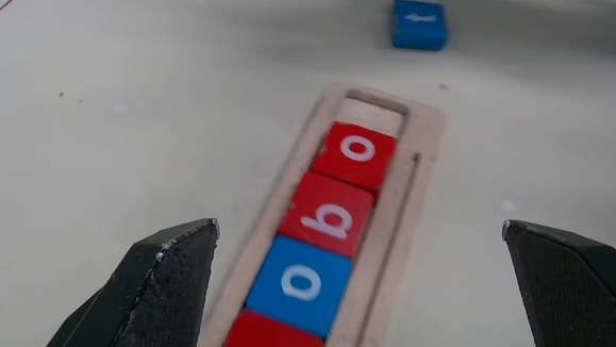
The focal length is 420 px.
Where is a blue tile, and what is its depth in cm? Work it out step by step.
Pixel: (420, 25)
Edges: (390, 23), (447, 28)
Size in pixels = √((447 − 390)² + (28 − 23)²) = 57 px
Actual size ≈ 3.2 cm
Depth = focal length × actual size ÷ size in pixels = 420 × 3.2 ÷ 57 = 23.6 cm
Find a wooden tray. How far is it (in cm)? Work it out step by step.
Pixel: (394, 245)
Edges: (236, 256), (392, 302)
Size in pixels = √((392 − 236)² + (302 − 256)²) = 163 px
Actual size ≈ 6.2 cm
Depth = focal length × actual size ÷ size in pixels = 420 × 6.2 ÷ 163 = 16.0 cm
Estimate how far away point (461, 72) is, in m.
0.226
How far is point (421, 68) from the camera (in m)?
0.225
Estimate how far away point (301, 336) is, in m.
0.142
